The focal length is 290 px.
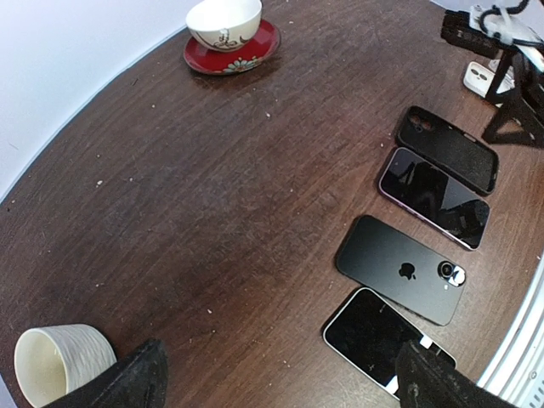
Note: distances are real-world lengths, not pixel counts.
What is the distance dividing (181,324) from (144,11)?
1.676 feet

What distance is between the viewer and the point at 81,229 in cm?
32.4

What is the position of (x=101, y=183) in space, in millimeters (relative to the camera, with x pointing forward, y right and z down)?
(345, -247, -41)

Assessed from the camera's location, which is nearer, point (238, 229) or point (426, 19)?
point (238, 229)

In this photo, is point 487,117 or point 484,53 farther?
point 487,117

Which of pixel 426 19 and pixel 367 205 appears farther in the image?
pixel 426 19

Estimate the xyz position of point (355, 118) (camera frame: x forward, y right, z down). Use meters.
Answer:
(0.353, 0.100, -0.123)

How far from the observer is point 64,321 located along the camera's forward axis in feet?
0.927

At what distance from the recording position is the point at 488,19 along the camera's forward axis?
6.10 inches

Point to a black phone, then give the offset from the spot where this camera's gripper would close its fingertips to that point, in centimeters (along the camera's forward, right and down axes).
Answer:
[399,268], offset (18.9, 12.6, 0.6)

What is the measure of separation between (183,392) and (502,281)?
39.0cm

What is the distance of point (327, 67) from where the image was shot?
38.8 cm

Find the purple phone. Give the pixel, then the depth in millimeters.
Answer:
[433, 197], 308 millimeters

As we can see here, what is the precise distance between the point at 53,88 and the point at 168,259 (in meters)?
0.373

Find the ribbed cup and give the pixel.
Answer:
[59, 361]

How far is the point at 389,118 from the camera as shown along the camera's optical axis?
0.351 meters

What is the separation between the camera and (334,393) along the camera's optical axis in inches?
9.74

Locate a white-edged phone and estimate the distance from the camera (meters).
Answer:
(378, 340), 0.258 meters

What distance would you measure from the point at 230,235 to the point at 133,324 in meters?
0.154

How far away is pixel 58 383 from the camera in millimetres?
205

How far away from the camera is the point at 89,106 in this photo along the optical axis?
0.401 metres
